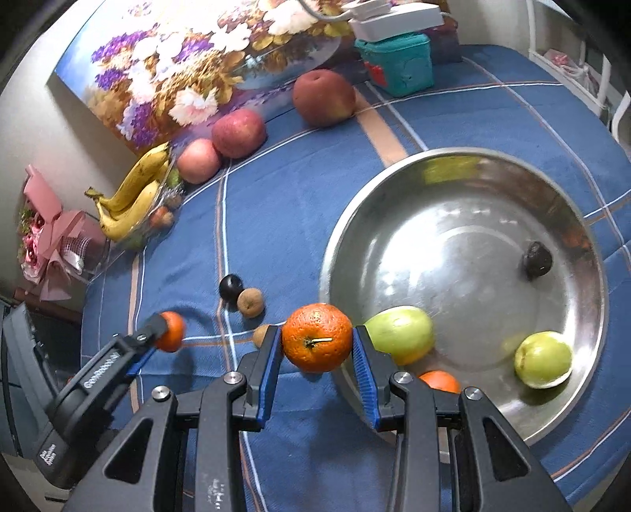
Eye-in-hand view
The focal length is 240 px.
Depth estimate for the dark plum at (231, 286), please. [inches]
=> 8.7
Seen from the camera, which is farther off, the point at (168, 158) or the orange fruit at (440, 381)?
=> point at (168, 158)
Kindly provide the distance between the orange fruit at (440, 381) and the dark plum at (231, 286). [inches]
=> 7.6
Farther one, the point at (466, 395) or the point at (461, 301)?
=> point at (461, 301)
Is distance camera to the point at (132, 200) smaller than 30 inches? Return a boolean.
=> True
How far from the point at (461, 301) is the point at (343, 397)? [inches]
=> 4.6
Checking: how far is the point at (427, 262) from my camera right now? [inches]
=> 7.0
